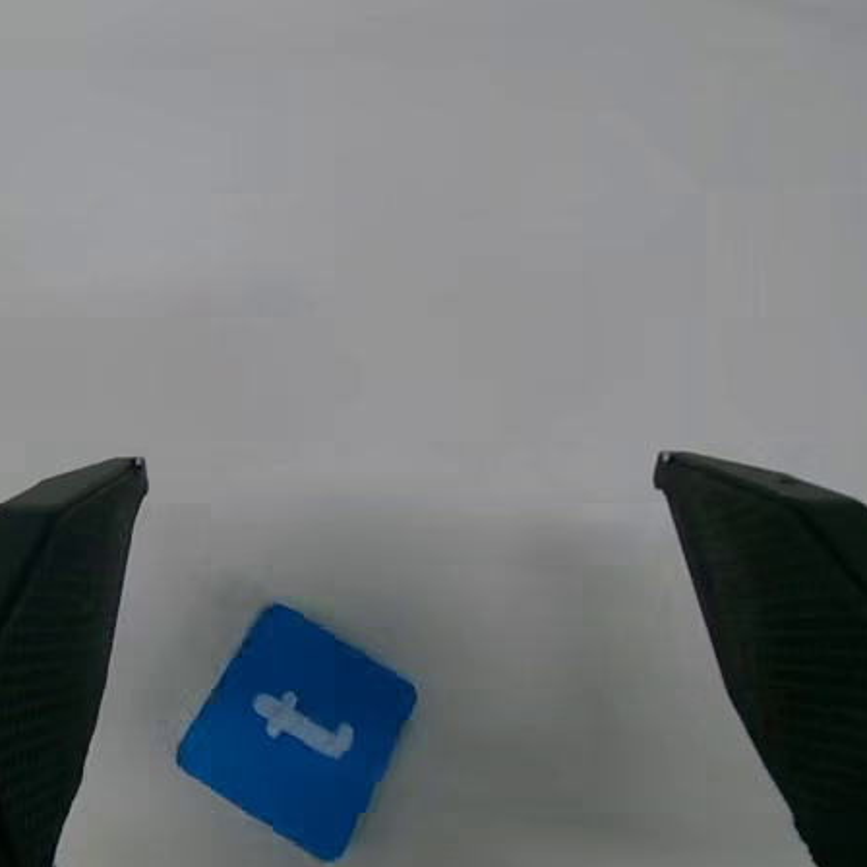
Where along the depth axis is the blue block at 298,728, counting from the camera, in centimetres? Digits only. 12.4
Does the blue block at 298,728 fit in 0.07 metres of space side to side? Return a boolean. true
